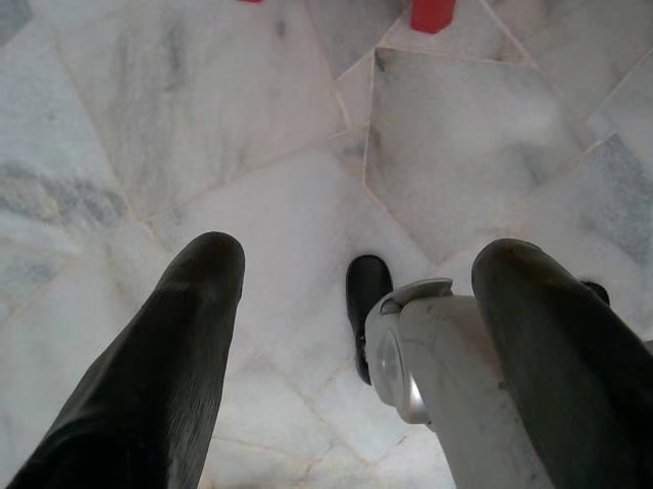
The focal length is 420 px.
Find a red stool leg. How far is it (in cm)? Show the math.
Location: (432, 14)
Edge pixels: (412, 16), (452, 16)
Span in pixels = 452 − 412 = 40 px
Actual span ≈ 5.9 cm
Depth = focal length × actual span / span in pixels = 420 × 5.9 / 40 = 62.0 cm
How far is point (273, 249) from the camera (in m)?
0.644
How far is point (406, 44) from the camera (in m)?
0.630
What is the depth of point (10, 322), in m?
0.668
